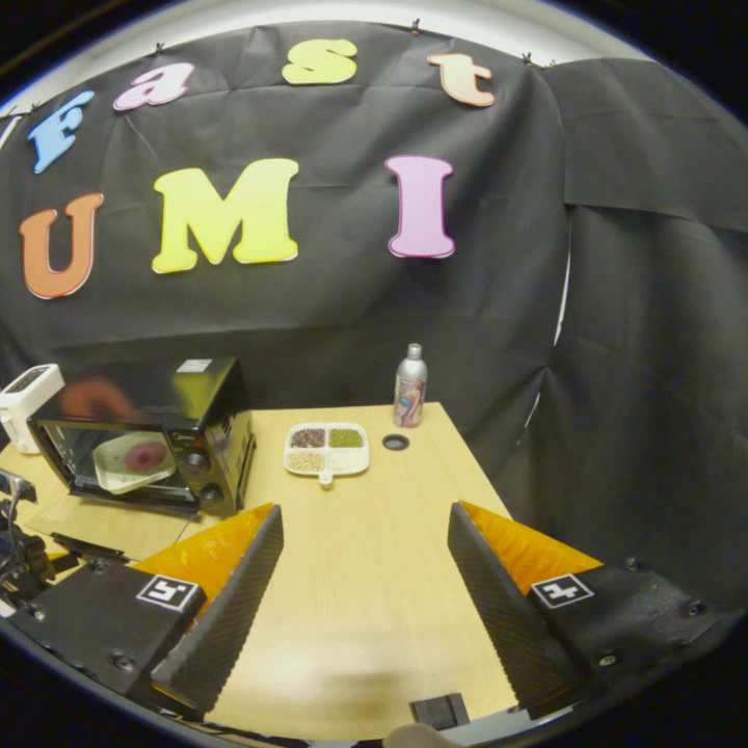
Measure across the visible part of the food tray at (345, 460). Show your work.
Physical span ≈ 15.8 cm
Opposite edges: (284, 454), (369, 454)
Apparent span = 369 − 284 = 85 px
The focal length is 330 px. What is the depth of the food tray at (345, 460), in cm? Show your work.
Distance from the camera = focal length × physical span / apparent span = 330 × 15.8 / 85 = 61.3 cm
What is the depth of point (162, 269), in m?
0.636
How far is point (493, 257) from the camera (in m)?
0.741
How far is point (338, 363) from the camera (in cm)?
81.7
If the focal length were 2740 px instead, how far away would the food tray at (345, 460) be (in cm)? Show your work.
Distance from the camera = focal length × physical span / apparent span = 2740 × 15.8 / 85 = 509.3 cm
